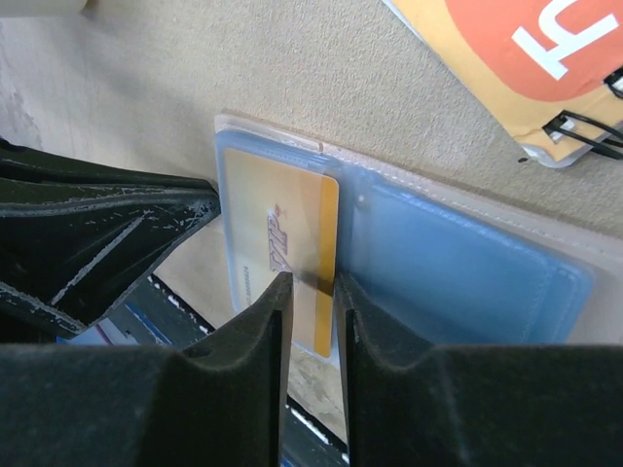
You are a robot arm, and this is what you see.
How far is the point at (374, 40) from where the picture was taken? 0.108 m
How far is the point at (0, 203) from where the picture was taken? 0.120 m
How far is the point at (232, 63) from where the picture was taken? 0.148 m
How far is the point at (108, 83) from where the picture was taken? 0.221 m
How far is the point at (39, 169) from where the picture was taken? 0.141 m
